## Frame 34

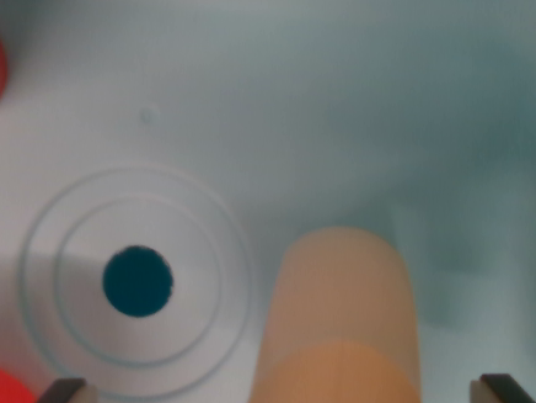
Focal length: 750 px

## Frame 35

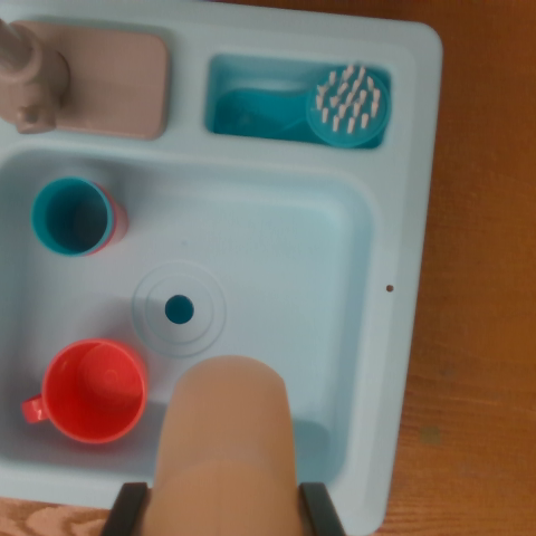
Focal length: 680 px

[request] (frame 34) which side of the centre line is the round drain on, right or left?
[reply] left
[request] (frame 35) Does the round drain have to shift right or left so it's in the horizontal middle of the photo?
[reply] right
